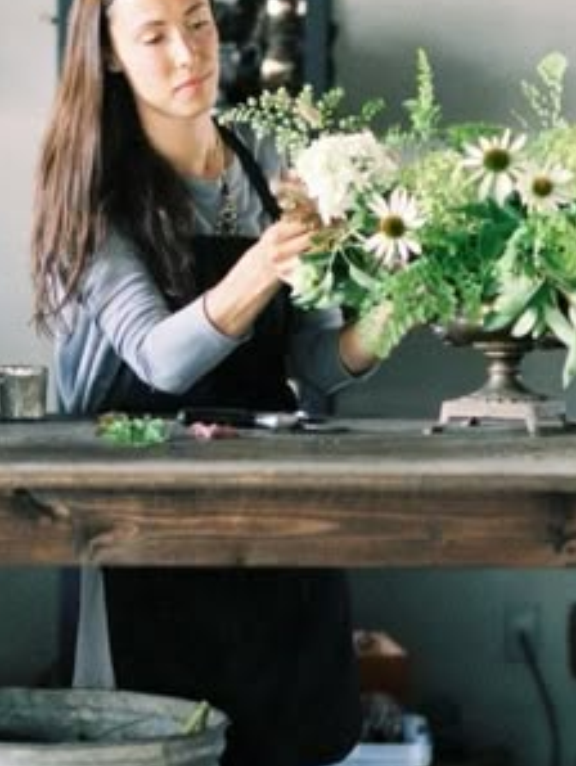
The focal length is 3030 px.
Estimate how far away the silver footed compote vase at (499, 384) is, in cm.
408.6
